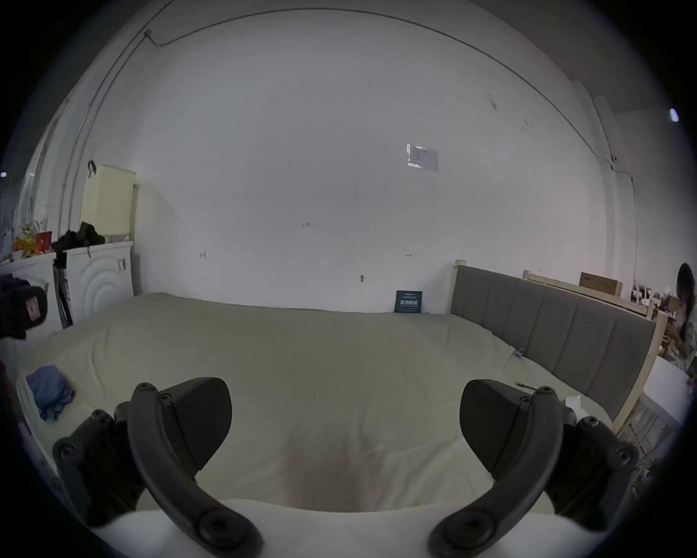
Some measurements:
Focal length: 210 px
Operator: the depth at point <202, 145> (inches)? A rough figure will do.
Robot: 36
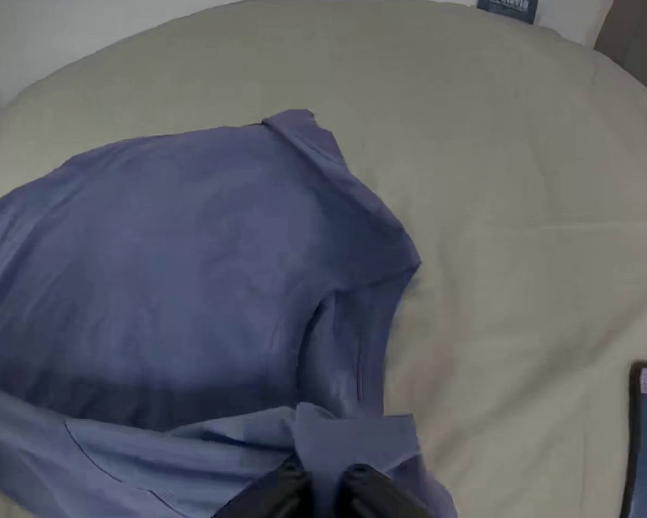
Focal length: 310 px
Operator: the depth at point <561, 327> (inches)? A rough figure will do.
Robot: 7
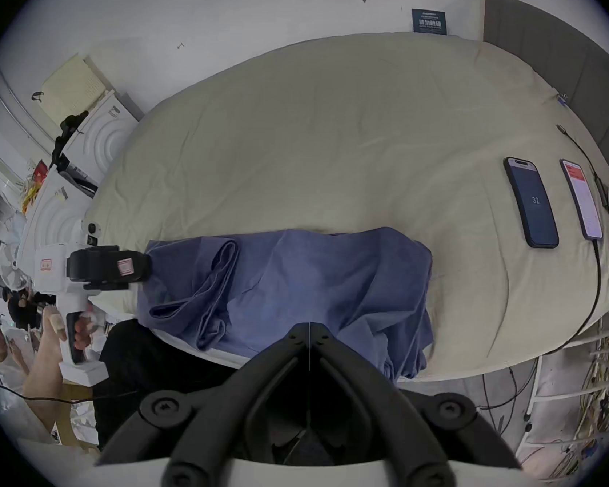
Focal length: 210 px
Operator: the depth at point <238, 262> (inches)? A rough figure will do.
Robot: 10
